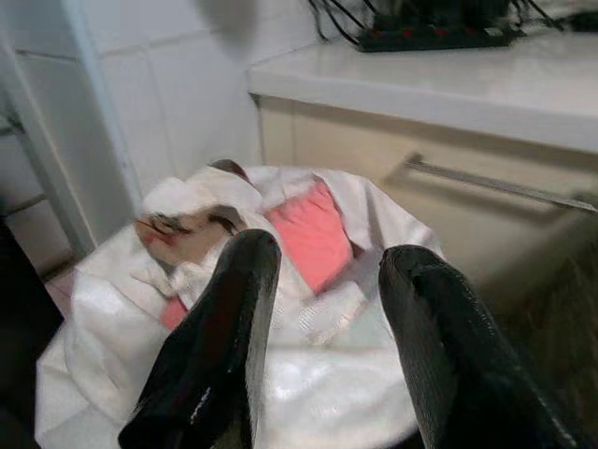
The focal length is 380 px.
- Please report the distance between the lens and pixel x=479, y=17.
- Its depth is about 56.1 centimeters.
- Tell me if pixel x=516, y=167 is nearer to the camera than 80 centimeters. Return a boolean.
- true
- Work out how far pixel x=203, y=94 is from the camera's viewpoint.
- Somewhere near 45.2 centimeters.
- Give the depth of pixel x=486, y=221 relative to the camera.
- Maybe 43.2 centimeters.
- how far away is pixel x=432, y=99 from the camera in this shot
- The depth is 39.8 centimeters.
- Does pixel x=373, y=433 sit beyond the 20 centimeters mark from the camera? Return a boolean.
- true
